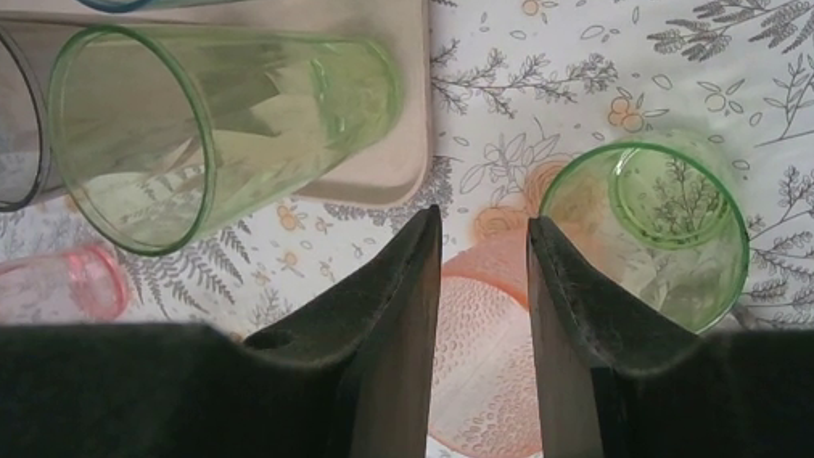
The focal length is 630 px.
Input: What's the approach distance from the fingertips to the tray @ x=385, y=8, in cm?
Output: 18.2cm ahead.
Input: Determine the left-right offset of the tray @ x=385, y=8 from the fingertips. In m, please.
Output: Just about 0.053m to the left.
